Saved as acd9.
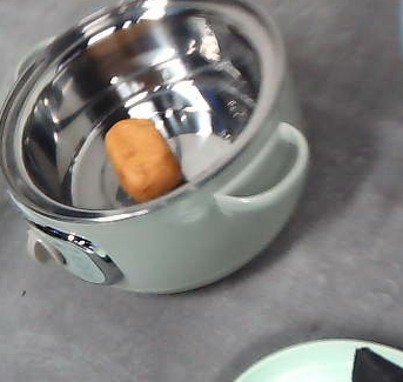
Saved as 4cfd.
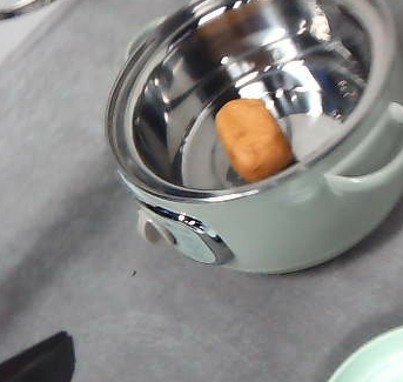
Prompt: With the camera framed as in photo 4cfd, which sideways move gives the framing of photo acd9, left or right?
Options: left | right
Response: right

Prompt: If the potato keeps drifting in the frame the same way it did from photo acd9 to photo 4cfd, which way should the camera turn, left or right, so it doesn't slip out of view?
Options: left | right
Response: right

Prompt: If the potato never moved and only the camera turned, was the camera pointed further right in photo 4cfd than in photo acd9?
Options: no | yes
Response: no

